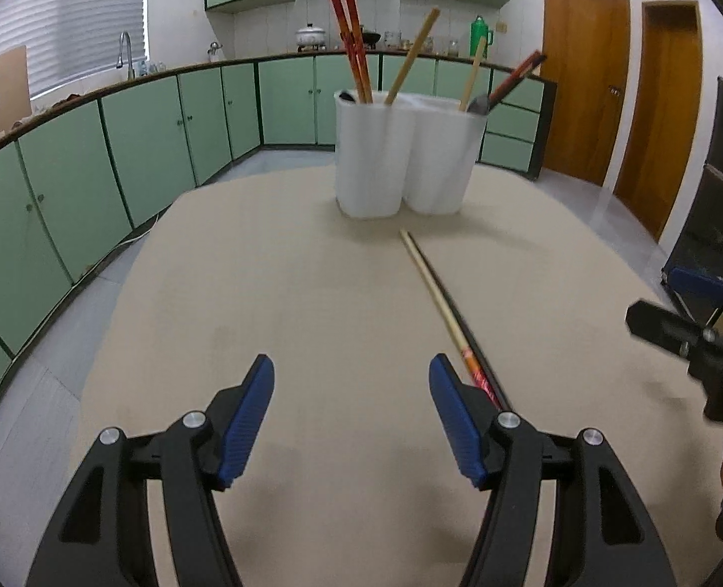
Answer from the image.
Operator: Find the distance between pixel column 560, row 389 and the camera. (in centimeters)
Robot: 16.4 centimeters
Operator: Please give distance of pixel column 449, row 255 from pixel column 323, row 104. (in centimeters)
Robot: 212.4 centimeters
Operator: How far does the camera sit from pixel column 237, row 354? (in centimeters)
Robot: 18.3 centimeters
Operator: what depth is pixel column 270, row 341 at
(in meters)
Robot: 0.192 meters
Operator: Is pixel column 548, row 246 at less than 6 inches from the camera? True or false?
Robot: False
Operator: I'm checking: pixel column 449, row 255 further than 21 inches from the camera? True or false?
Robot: False
